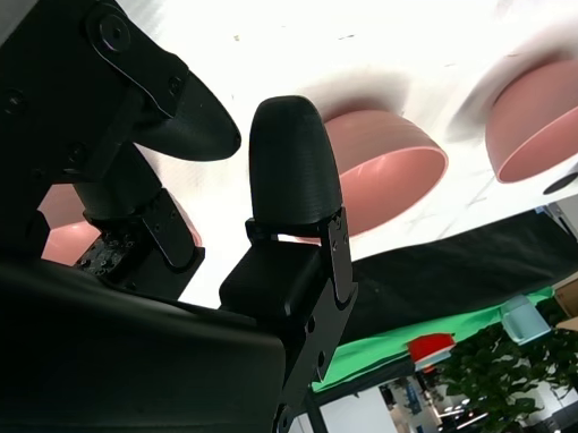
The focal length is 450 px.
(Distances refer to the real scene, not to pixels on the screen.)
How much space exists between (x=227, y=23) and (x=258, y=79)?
0.048m

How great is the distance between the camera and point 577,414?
3205 mm

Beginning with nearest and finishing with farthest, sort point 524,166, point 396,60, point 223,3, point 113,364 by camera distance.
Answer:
point 113,364
point 223,3
point 396,60
point 524,166

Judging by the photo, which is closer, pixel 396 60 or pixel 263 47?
pixel 263 47

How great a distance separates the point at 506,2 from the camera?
30.3cm

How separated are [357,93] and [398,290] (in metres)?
0.546

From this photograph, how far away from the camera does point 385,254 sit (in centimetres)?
82.7

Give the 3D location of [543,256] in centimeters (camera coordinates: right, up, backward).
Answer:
(53.2, -8.4, -91.6)

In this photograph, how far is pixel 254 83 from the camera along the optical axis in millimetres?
275

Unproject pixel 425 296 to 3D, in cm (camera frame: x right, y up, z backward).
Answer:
(24.9, -14.6, -80.8)

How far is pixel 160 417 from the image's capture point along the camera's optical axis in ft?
0.213

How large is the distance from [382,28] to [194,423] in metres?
0.266

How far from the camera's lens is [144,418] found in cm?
6.3

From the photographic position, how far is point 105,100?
7.5cm

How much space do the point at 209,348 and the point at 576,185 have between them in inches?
32.43

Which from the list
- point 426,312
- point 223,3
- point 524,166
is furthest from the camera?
point 426,312

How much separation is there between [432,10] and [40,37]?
271 mm

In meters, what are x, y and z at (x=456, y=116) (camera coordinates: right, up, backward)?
(0.156, 0.094, -0.416)

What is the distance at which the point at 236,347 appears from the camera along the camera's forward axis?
7.7 cm

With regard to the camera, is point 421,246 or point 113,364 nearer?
point 113,364

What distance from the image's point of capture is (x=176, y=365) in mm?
66

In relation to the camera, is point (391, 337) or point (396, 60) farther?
point (391, 337)

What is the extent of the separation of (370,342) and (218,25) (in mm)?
671
